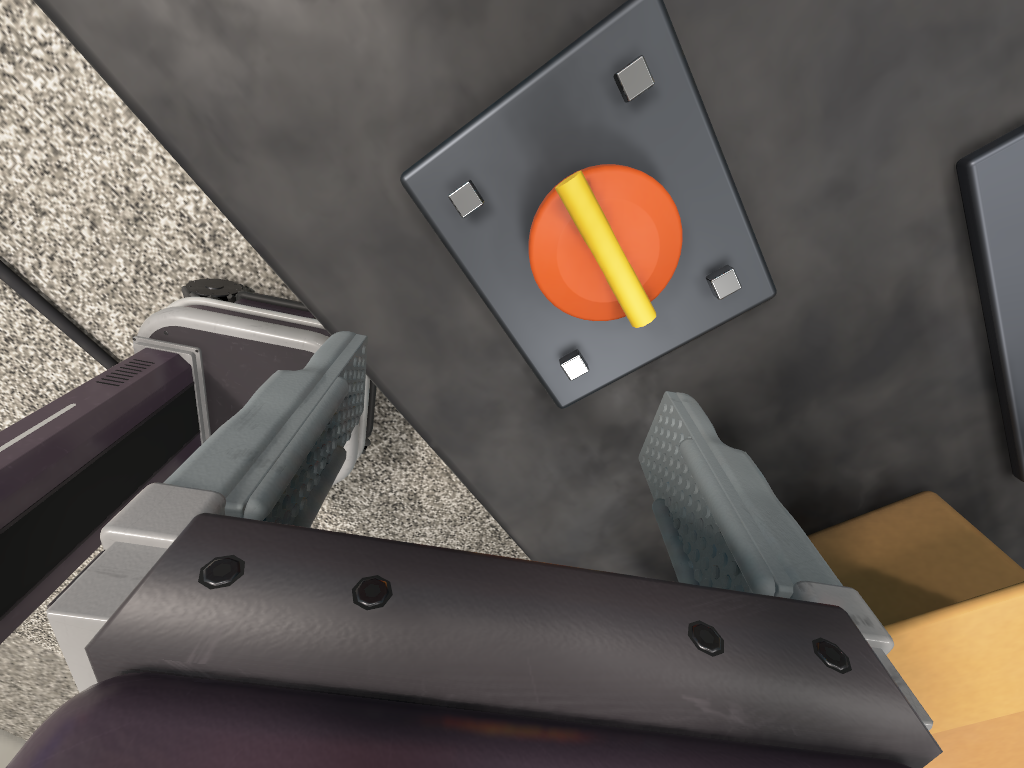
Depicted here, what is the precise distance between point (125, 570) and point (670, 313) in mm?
232

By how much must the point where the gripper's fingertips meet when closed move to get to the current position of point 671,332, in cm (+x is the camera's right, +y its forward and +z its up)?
(8.4, 9.3, 3.3)

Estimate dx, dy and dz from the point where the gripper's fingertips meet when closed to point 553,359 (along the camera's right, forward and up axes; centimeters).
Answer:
(2.3, 10.2, 1.9)

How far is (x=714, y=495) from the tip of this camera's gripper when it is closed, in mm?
68

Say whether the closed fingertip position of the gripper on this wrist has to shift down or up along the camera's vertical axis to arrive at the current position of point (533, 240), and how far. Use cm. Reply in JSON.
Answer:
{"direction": "up", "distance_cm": 6.8}

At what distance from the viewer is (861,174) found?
0.220 m

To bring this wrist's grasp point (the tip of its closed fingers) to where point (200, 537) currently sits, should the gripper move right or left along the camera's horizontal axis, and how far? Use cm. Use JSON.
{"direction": "left", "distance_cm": 3.9}

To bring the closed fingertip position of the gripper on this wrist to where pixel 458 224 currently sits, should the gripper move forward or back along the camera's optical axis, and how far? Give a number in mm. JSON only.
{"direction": "forward", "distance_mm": 69}

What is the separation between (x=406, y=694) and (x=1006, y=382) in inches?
14.18

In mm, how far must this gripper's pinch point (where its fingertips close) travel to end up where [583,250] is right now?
82

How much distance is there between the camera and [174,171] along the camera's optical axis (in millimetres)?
1006

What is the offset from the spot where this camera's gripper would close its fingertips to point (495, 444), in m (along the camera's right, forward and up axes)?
(-0.011, 0.144, -0.033)

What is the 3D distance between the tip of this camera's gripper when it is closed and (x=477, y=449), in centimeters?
15.2

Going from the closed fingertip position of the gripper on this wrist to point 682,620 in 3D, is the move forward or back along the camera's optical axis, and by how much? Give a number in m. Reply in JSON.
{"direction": "back", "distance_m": 0.091}

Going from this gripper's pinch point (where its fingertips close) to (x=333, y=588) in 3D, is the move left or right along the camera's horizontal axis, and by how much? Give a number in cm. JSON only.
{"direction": "left", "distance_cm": 2.2}

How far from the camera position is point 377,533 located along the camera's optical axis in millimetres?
1511

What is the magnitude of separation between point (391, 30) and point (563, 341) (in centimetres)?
15.8

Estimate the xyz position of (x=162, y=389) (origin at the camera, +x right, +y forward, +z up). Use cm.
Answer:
(-64.2, 85.7, -1.0)

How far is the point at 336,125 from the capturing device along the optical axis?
0.701 feet

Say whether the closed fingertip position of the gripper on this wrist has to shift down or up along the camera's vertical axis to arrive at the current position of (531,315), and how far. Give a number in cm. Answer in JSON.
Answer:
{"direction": "up", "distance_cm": 4.1}
